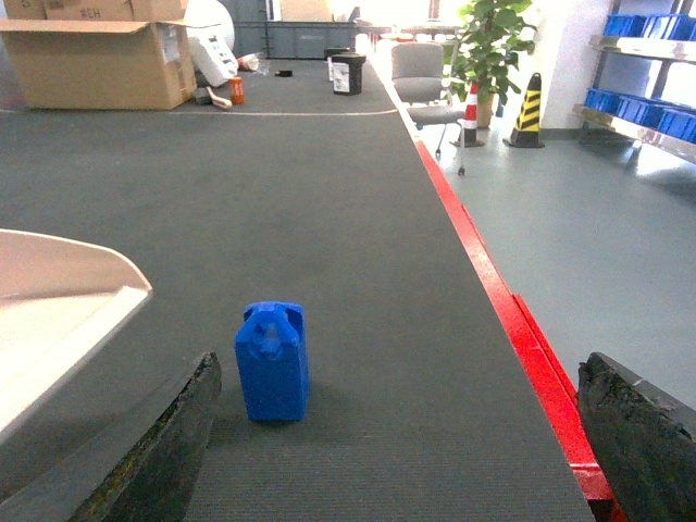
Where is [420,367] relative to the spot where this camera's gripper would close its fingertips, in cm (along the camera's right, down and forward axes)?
(5.0, 6.7, 30.0)

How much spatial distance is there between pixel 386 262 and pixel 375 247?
0.047m

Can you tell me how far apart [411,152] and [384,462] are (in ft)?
2.676

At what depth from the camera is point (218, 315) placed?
47.2cm

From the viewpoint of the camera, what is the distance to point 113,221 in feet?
2.246

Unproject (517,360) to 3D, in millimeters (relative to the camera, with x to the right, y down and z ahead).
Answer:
(151, 85, 408)

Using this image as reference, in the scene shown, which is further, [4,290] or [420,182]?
[420,182]

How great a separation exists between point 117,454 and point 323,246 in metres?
0.557

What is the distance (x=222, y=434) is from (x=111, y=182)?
2.272ft

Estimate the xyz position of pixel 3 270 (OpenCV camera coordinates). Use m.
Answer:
(-0.257, 0.000, 0.315)

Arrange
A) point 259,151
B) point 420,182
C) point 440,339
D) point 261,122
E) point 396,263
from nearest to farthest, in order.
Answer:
point 440,339 → point 396,263 → point 420,182 → point 259,151 → point 261,122

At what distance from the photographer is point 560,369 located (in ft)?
1.343

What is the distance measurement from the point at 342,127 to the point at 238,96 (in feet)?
1.632

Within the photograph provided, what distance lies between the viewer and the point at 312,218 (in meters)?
0.707

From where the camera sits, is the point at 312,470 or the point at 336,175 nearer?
the point at 312,470

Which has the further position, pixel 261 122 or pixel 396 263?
pixel 261 122

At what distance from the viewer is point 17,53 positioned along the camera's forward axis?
1.309 meters

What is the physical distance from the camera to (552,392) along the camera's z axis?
0.387 metres

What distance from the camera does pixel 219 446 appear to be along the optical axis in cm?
32.5

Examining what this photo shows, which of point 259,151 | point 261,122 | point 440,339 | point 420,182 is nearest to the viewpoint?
point 440,339

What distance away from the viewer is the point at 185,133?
115.3 cm

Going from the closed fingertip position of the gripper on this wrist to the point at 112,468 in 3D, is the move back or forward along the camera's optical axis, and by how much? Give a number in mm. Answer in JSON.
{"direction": "back", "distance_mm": 37}

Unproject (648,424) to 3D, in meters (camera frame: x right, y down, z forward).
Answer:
(0.051, 0.027, 0.076)

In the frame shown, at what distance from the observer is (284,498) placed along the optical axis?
0.959 feet

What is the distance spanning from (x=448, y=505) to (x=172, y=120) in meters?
1.321

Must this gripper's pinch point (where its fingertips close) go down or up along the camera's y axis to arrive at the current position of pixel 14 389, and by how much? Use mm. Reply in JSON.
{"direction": "down", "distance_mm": 40}

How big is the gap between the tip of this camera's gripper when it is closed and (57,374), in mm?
226
